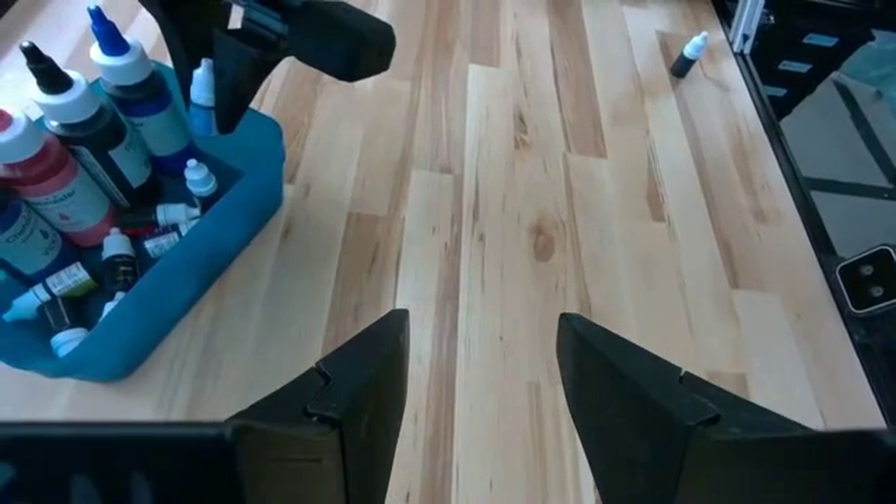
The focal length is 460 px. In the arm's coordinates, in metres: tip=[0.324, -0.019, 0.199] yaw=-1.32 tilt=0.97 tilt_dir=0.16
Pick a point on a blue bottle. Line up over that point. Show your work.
Blue bottle: at (135, 86)
Going straight down, the gripper lands at: (423, 479)
Offset right in the image ≈ -0.194 m
Offset up in the image ≈ 0.195 m
Image right, in the arm's axes = (cos(yaw), sin(yaw)) = (cos(-1.32), sin(-1.32)) = (0.248, -0.969)
Image up, in the arm's axes = (-sin(yaw), cos(yaw)) = (0.969, 0.248)
Move = offset right × image right + offset up × image up = -0.194 × (0.248, -0.969) + 0.195 × (0.969, 0.248) = (0.141, 0.236) m
Goal = tip + move = (0.324, -0.019) + (0.141, 0.236) = (0.465, 0.217) m
Distance to move = √(0.141² + 0.236²) = 0.275 m
Already lined up (within 0.02 m)? 0.275 ≥ 0.02, so no
